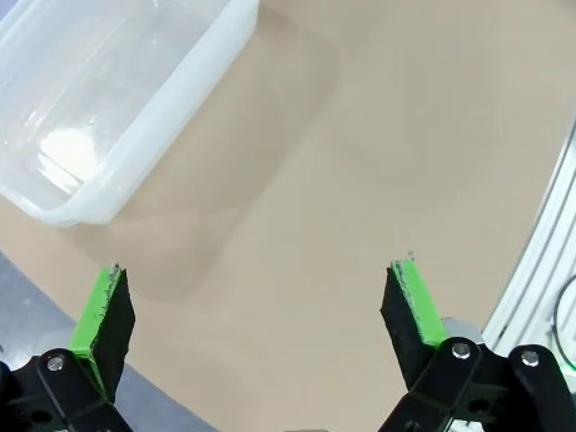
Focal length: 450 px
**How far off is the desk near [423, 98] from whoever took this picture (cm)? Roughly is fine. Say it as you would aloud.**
forty-eight centimetres

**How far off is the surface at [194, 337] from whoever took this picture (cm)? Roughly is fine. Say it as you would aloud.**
forty-two centimetres

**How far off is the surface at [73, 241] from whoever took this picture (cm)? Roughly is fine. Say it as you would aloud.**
forty-four centimetres

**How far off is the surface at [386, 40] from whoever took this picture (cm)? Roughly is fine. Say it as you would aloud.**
forty-nine centimetres

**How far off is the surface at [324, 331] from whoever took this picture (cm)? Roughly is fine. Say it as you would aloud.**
forty-three centimetres

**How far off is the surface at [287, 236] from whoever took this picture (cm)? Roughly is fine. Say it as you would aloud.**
forty-four centimetres

